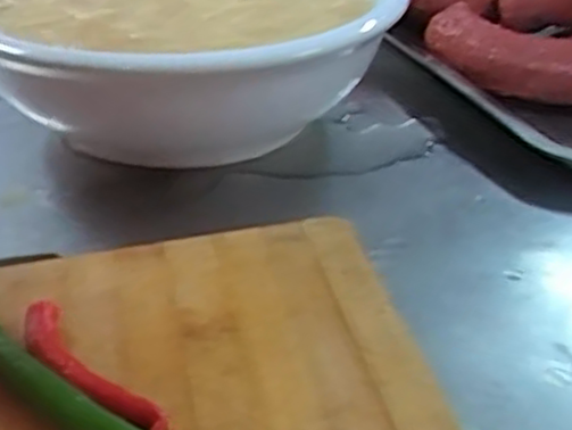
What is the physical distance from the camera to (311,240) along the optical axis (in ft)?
1.07

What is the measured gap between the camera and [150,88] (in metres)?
0.36

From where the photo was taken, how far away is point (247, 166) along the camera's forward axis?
0.44 metres

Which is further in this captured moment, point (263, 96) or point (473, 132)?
point (473, 132)

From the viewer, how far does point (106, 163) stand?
439 mm

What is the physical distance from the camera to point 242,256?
32.1cm

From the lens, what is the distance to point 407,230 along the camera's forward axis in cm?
38.3

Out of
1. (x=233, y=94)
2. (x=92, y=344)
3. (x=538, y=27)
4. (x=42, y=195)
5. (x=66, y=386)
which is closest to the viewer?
(x=66, y=386)

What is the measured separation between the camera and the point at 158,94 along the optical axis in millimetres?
365

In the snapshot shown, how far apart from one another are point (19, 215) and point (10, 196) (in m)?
0.02

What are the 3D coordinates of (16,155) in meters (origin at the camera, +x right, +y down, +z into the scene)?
(-0.146, -0.032, 0.455)

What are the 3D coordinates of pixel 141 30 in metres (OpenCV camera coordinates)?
(-0.073, -0.094, 0.426)

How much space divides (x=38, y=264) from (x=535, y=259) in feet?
0.66

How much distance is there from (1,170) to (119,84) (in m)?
0.12

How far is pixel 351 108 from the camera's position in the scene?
1.653 feet

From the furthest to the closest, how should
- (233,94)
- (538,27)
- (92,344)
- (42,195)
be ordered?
(538,27) → (42,195) → (233,94) → (92,344)

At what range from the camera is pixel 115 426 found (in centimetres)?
23.4

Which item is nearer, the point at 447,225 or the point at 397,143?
the point at 447,225

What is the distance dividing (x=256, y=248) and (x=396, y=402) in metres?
0.10

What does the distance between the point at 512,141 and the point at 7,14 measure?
28.0 cm

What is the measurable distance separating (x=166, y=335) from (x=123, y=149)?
165 millimetres

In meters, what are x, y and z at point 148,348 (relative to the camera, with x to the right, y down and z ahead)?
(-0.046, 0.045, 0.278)

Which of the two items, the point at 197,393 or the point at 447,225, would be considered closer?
the point at 197,393
